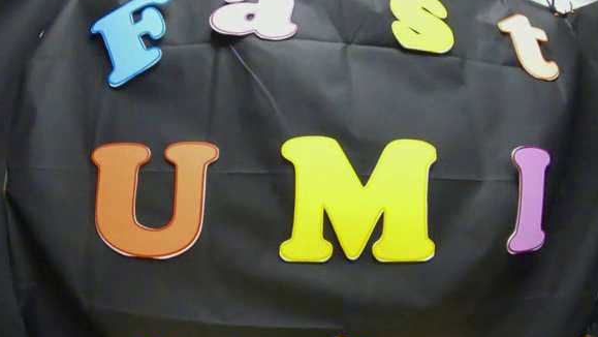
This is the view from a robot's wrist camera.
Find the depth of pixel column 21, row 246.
Roughly 574 mm
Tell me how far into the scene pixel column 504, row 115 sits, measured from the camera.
Roughly 713 mm
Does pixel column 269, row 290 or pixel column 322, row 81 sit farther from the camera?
Pixel column 322, row 81
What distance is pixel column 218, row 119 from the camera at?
Roughly 724 mm
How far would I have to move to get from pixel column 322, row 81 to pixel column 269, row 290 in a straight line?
Roughly 547 mm
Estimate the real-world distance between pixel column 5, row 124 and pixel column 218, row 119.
Roughly 572 mm
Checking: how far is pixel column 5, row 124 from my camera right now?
Roughly 592 mm
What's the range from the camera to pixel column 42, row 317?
Roughly 561 mm
